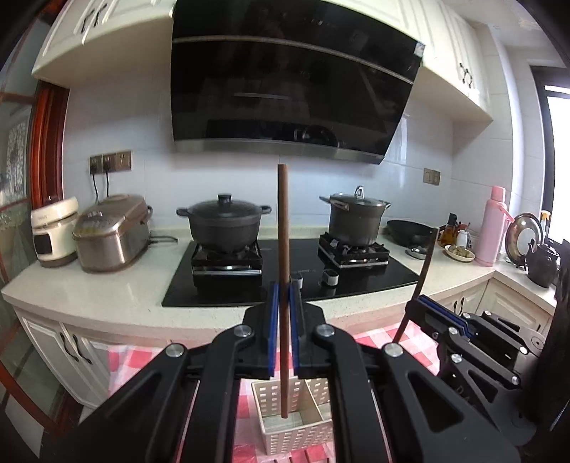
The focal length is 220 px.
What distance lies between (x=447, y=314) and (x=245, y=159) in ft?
2.978

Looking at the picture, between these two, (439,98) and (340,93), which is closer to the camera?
(340,93)

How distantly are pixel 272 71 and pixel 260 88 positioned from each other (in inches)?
2.94

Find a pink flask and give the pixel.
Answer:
(493, 228)

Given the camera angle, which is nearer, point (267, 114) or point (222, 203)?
point (222, 203)

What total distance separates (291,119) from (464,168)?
3.970ft

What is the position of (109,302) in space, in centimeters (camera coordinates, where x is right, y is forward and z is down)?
(-45.7, 42.1, 17.7)

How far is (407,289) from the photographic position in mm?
583

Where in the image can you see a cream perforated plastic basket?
(285,436)

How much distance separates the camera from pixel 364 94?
0.669 metres

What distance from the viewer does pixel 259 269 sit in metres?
0.650

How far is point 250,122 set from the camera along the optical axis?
71.2cm

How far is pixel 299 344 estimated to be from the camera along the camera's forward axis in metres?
0.072

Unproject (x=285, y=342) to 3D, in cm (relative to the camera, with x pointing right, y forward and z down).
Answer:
(0.1, 11.9, 6.4)

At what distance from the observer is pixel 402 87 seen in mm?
638

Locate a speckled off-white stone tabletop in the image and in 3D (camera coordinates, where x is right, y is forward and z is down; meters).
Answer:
[106, 289], at (-0.512, 0.467, 0.157)

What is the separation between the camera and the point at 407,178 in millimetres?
1102

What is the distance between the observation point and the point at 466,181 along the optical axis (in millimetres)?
1048

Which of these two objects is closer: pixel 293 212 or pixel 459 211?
pixel 293 212

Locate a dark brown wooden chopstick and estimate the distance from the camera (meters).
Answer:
(284, 249), 0.120 meters

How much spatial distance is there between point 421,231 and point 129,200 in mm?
1300
